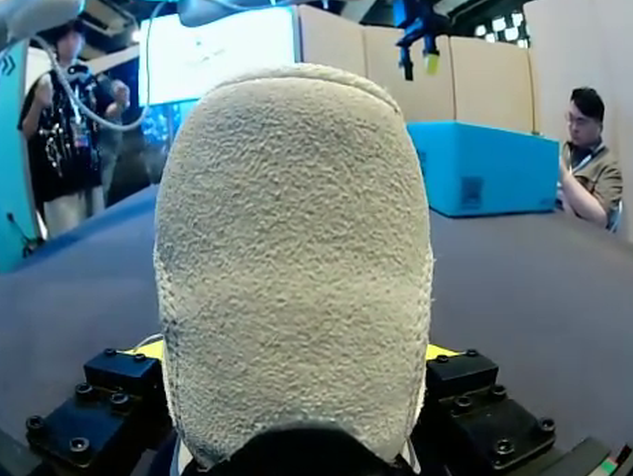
Measured from the camera, pixel (229, 30) is 1438 millimetres away.
For pixel (348, 11) versus pixel (354, 280), the deeper object is pixel (348, 11).
Pixel (85, 334) sits 147 millimetres from the camera.
Straight-line distance, pixel (348, 11) to pixel (411, 163): 5403 millimetres.
distance from pixel (85, 334) to pixel (333, 26) is roughly 2300 millimetres
